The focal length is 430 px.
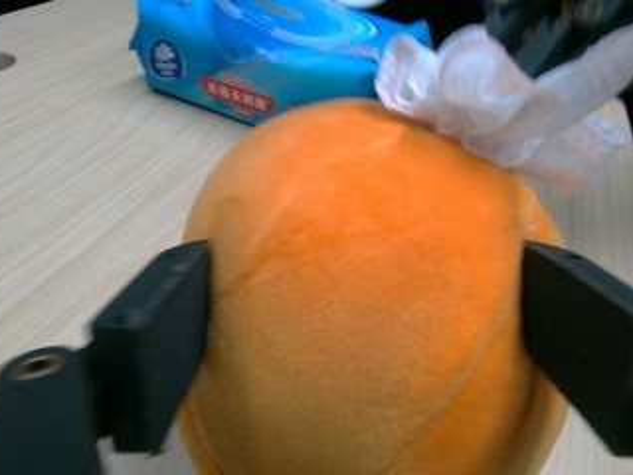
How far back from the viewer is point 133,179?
26.0 cm

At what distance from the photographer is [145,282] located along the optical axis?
0.074 meters

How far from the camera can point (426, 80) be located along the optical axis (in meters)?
0.112

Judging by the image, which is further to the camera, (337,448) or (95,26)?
(95,26)

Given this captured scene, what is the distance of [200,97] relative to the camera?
31.1 centimetres

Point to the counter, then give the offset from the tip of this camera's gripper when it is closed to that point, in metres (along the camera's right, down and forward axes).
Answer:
(26, 198), offset (-0.173, -0.029, 0.128)

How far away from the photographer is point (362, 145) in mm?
97

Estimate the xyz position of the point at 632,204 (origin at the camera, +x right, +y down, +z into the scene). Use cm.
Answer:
(21.0, -2.2, 27.8)

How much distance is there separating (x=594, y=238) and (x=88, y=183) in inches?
11.85

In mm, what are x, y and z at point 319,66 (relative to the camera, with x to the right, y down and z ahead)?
(2, -103, 258)

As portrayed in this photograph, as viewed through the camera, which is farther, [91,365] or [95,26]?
[95,26]

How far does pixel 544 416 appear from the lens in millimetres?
90

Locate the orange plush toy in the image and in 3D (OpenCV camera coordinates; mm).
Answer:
[361, 297], at (9, 12, 82)

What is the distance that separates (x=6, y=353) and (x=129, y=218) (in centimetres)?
8.6

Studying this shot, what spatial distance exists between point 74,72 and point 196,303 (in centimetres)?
35.9

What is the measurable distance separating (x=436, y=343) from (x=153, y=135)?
0.875 feet

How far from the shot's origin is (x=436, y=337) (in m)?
0.083

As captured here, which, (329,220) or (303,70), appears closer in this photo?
(329,220)

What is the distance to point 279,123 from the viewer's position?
0.109m
